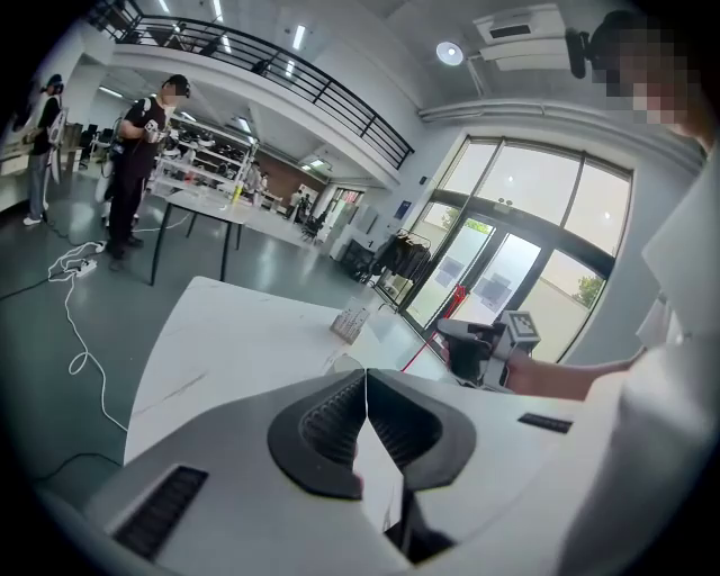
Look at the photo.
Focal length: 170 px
Q: Ranking pixel (367,244) and pixel (258,288) by distance from the camera, which comes out farther? Tell me briefly.
A: Of pixel (367,244) and pixel (258,288), the more remote from the camera is pixel (367,244).
Q: How far does pixel (423,209) lie from the point of view of this shot? Tell me briefly.
A: The camera is separated from pixel (423,209) by 3.58 metres.
Q: Which is closer to where the photo was taken from, pixel (494,287) or pixel (278,245)? Tell me briefly.
A: In the depth comparison of pixel (494,287) and pixel (278,245), the closer one is pixel (494,287).
Q: What's the depth to pixel (366,302)? Tell me briefly.
A: Pixel (366,302) sits 3.18 metres from the camera.
